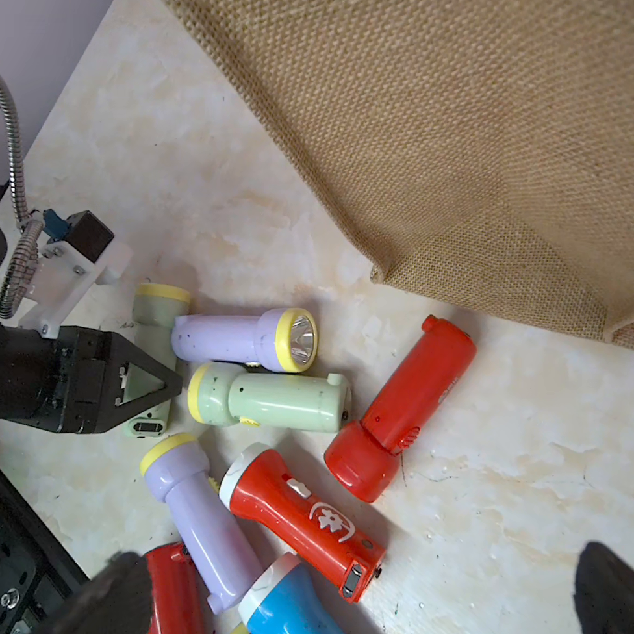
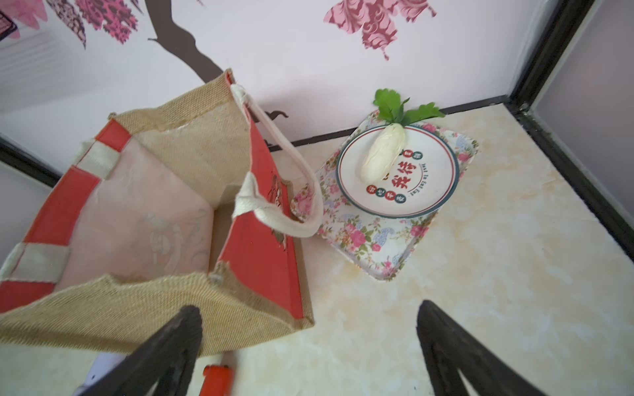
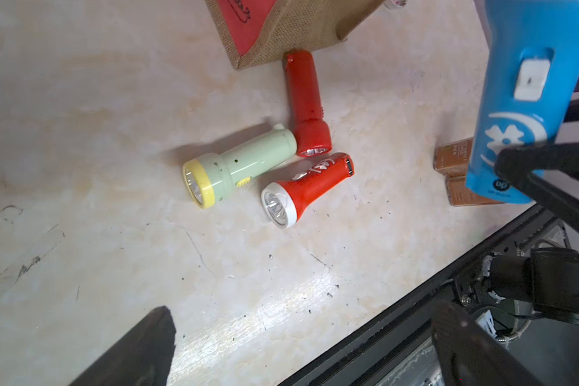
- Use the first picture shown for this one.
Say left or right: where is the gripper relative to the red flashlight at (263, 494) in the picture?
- right
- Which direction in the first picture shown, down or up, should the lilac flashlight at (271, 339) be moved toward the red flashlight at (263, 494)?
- down
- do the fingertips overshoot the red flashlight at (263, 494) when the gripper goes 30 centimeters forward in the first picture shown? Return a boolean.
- true
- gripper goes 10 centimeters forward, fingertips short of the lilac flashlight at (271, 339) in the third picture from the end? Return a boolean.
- true
